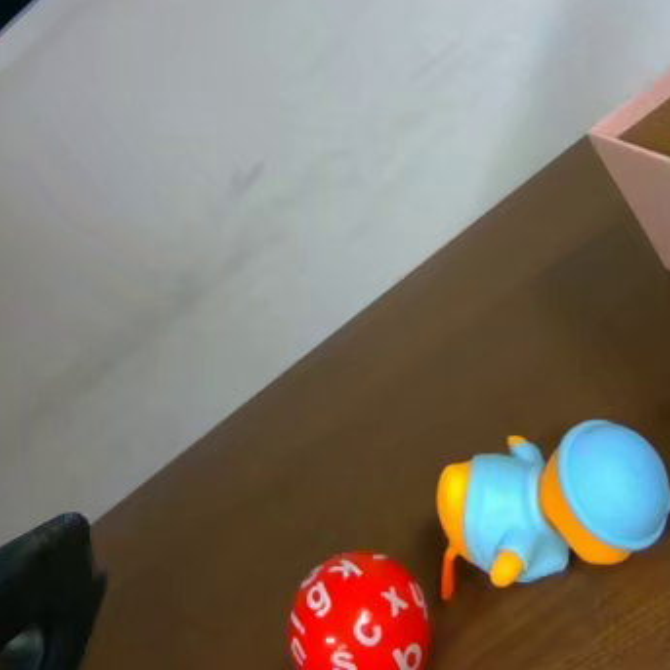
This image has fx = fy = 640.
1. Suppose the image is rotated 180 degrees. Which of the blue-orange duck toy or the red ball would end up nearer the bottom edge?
the blue-orange duck toy
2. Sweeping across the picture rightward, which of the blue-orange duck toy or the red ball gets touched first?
the red ball
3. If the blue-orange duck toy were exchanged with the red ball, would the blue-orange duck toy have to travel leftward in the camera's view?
yes
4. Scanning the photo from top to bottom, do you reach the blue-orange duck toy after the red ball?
no
